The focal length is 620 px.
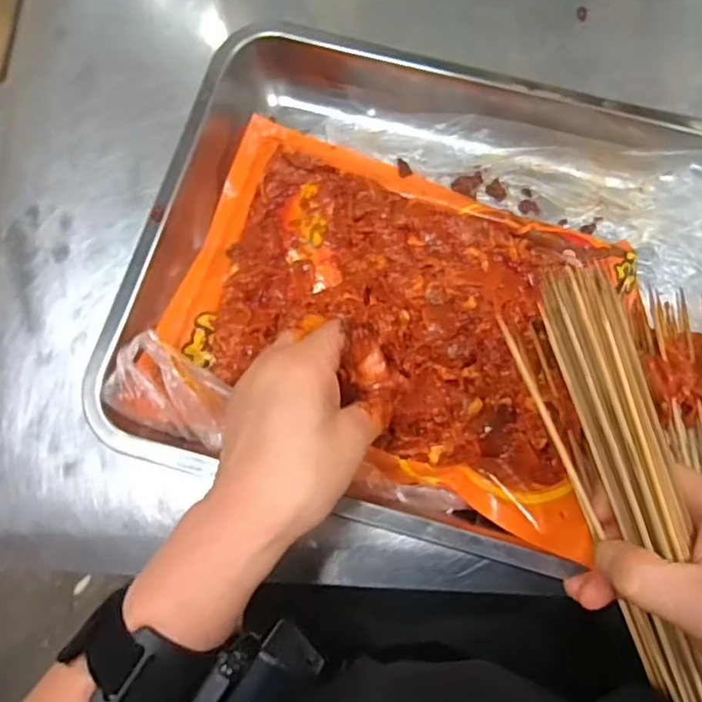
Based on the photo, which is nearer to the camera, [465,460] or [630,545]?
[630,545]

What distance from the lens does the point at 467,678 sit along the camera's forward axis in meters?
0.252

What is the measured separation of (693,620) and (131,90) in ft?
1.565

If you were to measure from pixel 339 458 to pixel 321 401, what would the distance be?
0.028 meters

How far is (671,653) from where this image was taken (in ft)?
0.858

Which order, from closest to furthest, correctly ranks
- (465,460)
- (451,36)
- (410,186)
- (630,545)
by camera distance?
(630,545), (465,460), (410,186), (451,36)

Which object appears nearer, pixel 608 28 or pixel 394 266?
pixel 394 266

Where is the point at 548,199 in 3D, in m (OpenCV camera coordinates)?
(0.139, -0.107, 0.413)

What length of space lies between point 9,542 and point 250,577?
222 mm

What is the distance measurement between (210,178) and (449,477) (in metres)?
0.251

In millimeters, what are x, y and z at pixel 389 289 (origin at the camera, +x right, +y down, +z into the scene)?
(26, -39, 387)

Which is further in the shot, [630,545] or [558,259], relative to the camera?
[558,259]

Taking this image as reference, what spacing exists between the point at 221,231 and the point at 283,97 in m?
0.106

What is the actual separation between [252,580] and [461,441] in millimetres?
148

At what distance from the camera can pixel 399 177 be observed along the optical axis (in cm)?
41.3

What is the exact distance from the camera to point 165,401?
371 millimetres

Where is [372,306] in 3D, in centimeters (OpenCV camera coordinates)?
(1.5, -2.9, 39.0)

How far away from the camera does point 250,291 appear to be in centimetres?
41.0

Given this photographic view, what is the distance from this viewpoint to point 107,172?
0.456 m

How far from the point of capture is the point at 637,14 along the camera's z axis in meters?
0.427

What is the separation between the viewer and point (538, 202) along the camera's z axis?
0.414 m

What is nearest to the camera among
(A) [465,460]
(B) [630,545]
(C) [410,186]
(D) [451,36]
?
(B) [630,545]

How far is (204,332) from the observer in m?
0.401
